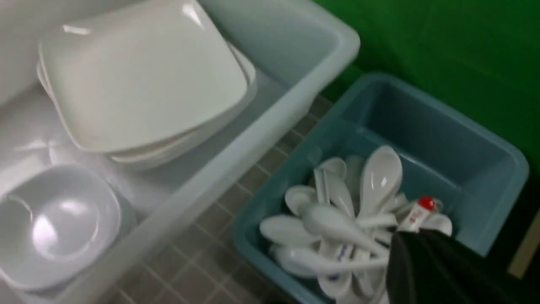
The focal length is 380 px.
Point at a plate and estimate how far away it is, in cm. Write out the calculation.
Location: (143, 75)
Edges: (53, 100), (229, 49)
Size in the image = √((229 - 53)² + (100 - 49)²) = 183 px
Real size ≈ 24.3 cm
Distance from the camera = focal length × real size / size in the image = 380 × 24.3 / 183 = 50.5 cm
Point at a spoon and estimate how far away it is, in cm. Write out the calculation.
Location: (298, 260)
Edges: (275, 259), (369, 269)
Size in the image = √((369 - 275)² + (269 - 259)²) = 95 px
Real size ≈ 10.2 cm
Distance from the camera = focal length × real size / size in the image = 380 × 10.2 / 95 = 40.8 cm
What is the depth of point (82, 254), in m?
0.38
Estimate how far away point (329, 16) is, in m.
0.45
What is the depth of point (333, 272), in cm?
40.8
